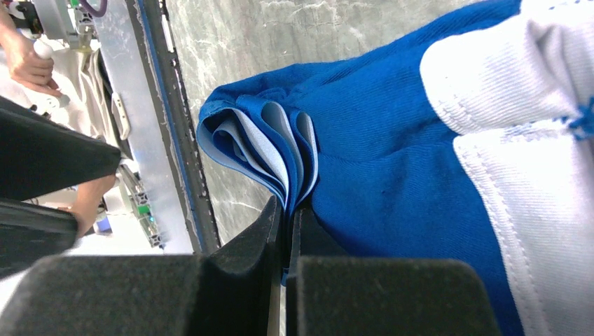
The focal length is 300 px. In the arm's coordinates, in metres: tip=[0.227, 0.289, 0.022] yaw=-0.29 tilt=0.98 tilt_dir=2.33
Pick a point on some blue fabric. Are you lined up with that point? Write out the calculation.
Blue fabric: pixel (396, 203)
Where the gripper would land, going straight down: (290, 204)
Offset right in the image: about 0.061 m
Offset up in the image: about 0.033 m
Image right, in the arm's axes = (cos(yaw), sin(yaw)) = (cos(-0.29), sin(-0.29)) = (0.958, -0.286)
Image up, in the arm's axes = (-sin(yaw), cos(yaw)) = (0.286, 0.958)
Move = offset right * image right + offset up * image up = 0.061 * (0.958, -0.286) + 0.033 * (0.286, 0.958) = (0.068, 0.014) m
Goal = tip + move = (0.227, 0.289) + (0.068, 0.014) = (0.295, 0.303) m
Length of the move = sqrt(0.068^2 + 0.014^2) = 0.069 m
Lined up (within 0.02 m)? 0.069 >= 0.02, so no
